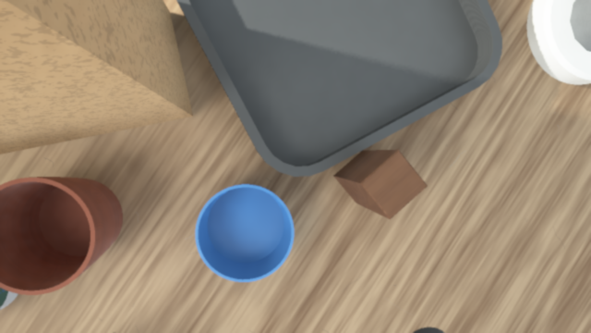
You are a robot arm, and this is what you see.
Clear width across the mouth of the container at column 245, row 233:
6.0 centimeters
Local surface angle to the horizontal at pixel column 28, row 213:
85 deg
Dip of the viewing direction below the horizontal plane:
83 deg
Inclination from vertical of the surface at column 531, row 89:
90 deg
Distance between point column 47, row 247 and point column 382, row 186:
22.6 centimeters
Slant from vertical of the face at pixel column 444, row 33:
90 deg
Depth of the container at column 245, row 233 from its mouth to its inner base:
3.0 centimeters
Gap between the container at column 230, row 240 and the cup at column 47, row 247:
5.2 centimeters
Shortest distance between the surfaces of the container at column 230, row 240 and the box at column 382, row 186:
4.2 centimeters
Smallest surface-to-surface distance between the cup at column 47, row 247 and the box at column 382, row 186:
14.9 centimeters
